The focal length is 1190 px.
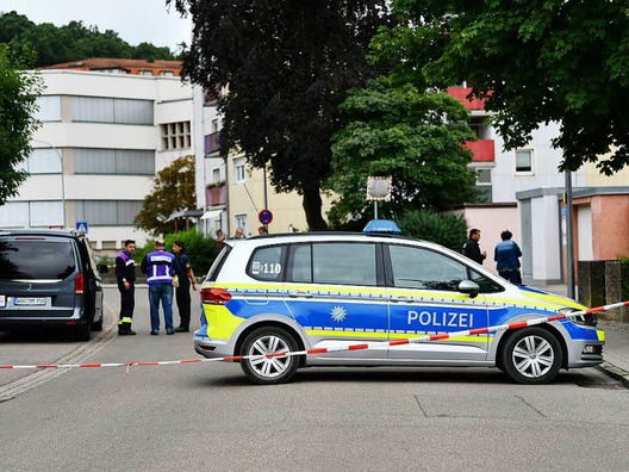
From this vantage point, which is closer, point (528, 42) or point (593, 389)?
point (593, 389)

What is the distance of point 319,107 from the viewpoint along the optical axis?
39.2 metres

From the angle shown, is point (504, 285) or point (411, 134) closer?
point (504, 285)

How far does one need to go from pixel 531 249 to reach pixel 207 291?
89.9 ft

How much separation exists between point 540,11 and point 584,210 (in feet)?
65.2

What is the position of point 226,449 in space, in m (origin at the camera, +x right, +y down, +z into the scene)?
(-0.64, 1.57, 8.76)

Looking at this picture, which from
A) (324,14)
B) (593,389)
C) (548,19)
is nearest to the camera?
(593,389)

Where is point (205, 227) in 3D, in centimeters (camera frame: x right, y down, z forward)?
(-688, -56, 7532)

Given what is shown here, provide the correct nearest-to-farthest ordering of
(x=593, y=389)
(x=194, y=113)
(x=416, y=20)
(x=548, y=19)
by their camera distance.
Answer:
(x=593, y=389) < (x=548, y=19) < (x=416, y=20) < (x=194, y=113)

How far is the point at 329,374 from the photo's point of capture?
47.1ft

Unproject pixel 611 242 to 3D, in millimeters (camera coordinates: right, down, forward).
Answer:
(8217, 181, 32865)

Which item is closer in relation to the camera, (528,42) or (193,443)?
(193,443)

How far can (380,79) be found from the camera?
3901 centimetres

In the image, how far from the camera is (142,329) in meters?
24.5

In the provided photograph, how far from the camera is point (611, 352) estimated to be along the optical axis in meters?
16.2

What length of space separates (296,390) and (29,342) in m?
9.68

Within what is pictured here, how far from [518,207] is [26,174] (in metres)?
21.2

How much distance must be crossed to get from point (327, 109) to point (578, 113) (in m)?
22.6

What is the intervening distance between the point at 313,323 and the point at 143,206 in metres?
66.5

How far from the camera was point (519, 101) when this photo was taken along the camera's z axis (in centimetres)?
1828

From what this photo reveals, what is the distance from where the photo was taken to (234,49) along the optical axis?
38.8 m

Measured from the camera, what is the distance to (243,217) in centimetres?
6704

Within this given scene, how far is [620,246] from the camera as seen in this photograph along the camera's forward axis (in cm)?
3289
